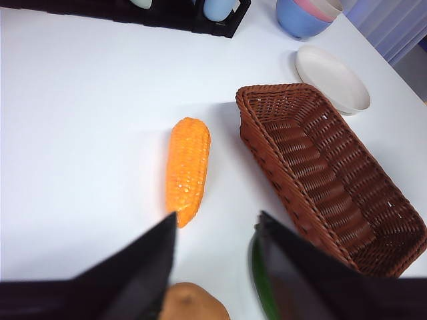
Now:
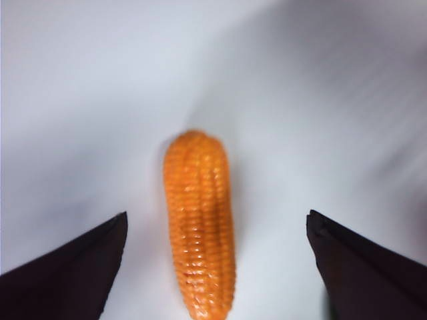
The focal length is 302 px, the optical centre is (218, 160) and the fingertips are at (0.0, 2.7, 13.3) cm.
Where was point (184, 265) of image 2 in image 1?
[176, 177]
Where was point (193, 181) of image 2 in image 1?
[192, 136]
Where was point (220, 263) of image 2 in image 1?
[198, 180]
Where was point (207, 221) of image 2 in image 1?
[195, 157]
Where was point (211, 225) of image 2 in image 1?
[197, 159]
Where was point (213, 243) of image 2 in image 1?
[196, 168]
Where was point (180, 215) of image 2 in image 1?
[179, 150]
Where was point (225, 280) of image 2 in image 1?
[198, 190]
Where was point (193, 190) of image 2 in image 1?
[190, 140]
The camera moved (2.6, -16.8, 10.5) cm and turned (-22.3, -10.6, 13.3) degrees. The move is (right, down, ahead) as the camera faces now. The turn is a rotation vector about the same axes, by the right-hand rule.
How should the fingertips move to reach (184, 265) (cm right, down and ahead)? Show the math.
Same point in image 1: (176, 177)
Lens distortion: small
Corrected for the turn = (176, 177) rotated by (22.3, 10.6, -13.3) degrees = (223, 60)
Disparity in y = 60 - 265 = -205 px
Pixels from centre = 60 - 160 = -100 px
Depth = (focal length * move down - pixels from centre * move ahead) / disparity = (302 * (-16.8) - (-100) * 10.5) / (-205) = (-5073.6 - (-1050)) / (-205) = -4023.6 / (-205) = 19.6 cm
Right of the camera = (x - centre x) * depth / focal length = (184 - 218) * 19.6 / 302 = -2.2 cm
Down from the camera = (y - centre y) * depth / focal length = (265 - 160) * 19.6 / 302 = 6.8 cm
From the fingertips = (right, down, depth) - fingertips = (-2.2, 6.8, 19.6) - (0.0, 2.7, 13.3) = (-2.2, 4.1, 6.3) cm
Between the fingers? no
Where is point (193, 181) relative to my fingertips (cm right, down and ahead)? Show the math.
Same point in image 1: (192, 136)
Lens distortion: small
Corrected for the turn = (192, 136) rotated by (22.3, 10.6, -13.3) degrees = (228, 9)
Disparity in y = 9 - 181 = -172 px
Pixels from centre = 9 - 160 = -151 px
Depth = (focal length * move down - pixels from centre * move ahead) / disparity = (302 * (-16.8) - (-151) * 10.5) / (-172) = (-5073.6 - (-1585.5)) / (-172) = -3488.1 / (-172) = 20.3 cm
Right of the camera = (x - centre x) * depth / focal length = (193 - 218) * 20.3 / 302 = -1.7 cm
Down from the camera = (y - centre y) * depth / focal length = (181 - 160) * 20.3 / 302 = 1.4 cm
From the fingertips = (right, down, depth) - fingertips = (-1.7, 1.4, 20.3) - (0.0, 2.7, 13.3) = (-1.7, -1.3, 7.0) cm
Between the fingers? no
